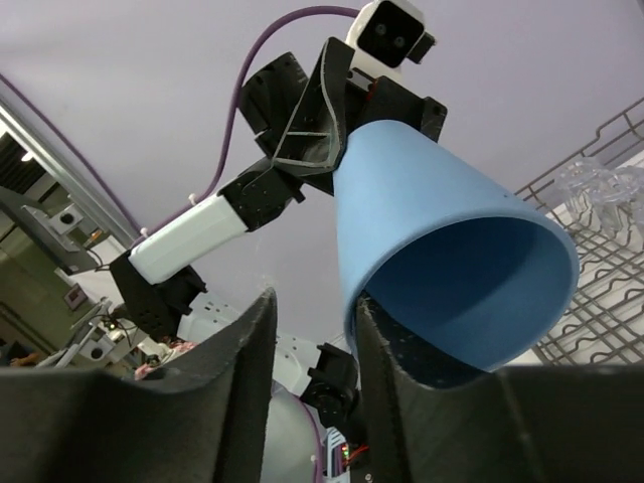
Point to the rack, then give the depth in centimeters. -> (594, 311), 50 cm
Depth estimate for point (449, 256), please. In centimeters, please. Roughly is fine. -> 20 cm, roughly.
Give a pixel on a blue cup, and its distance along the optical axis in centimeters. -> (433, 221), 13 cm
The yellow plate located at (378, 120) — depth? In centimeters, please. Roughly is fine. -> I can't tell, because I don't see any yellow plate.
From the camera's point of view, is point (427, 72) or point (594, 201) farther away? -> Point (427, 72), I'd say.
